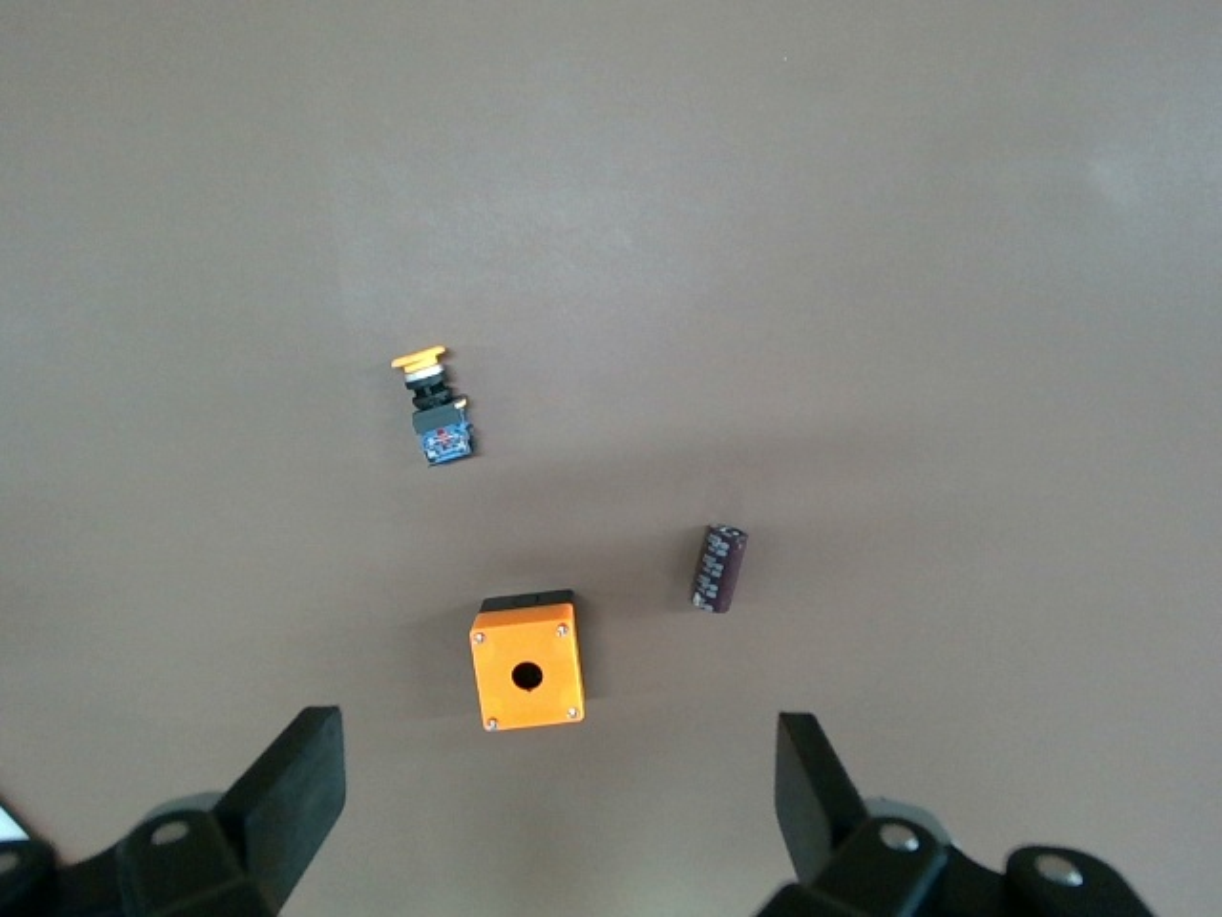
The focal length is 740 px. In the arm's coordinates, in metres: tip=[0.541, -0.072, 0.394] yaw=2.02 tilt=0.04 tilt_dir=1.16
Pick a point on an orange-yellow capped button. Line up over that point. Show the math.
Orange-yellow capped button: pixel (434, 402)
Spot straight below the gripper: (583, 465)
Offset right in the picture ≈ -0.104 m
Offset up in the picture ≈ 0.050 m
Picture right, in the arm's axes = (cos(yaw), sin(yaw)) = (cos(2.02), sin(2.02)) = (-0.434, 0.901)
Picture up, in the arm's axes = (-sin(yaw), cos(yaw)) = (-0.901, -0.434)
Move = offset right * picture right + offset up * picture up = -0.104 * (-0.434, 0.901) + 0.050 * (-0.901, -0.434) = (0.000, -0.115) m
Goal = tip + move = (0.541, -0.072) + (0.000, -0.115) = (0.541, -0.187) m
Distance to move = sqrt(0.000^2 + (-0.115)^2) = 0.115 m
Lined up already (within 0.02 m)? 0.115 >= 0.02, so no
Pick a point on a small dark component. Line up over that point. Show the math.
Small dark component: pixel (718, 568)
Spot straight below the gripper: (583, 465)
Offset right in the picture ≈ 0.099 m
Offset up in the picture ≈ -0.075 m
Picture right, in the arm's axes = (cos(yaw), sin(yaw)) = (cos(2.02), sin(2.02)) = (-0.434, 0.901)
Picture up, in the arm's axes = (-sin(yaw), cos(yaw)) = (-0.901, -0.434)
Move = offset right * picture right + offset up * picture up = 0.099 * (-0.434, 0.901) + (-0.075) * (-0.901, -0.434) = (0.025, 0.122) m
Goal = tip + move = (0.541, -0.072) + (0.025, 0.122) = (0.566, 0.050) m
Distance to move = sqrt(0.025^2 + 0.122^2) = 0.125 m
Lined up already (within 0.02 m)? 0.125 >= 0.02, so no
